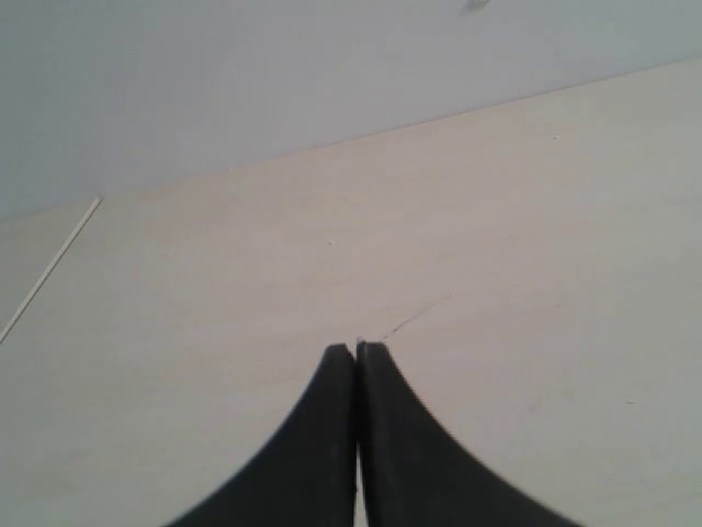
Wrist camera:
thin scratch position in the image ... (397, 328)
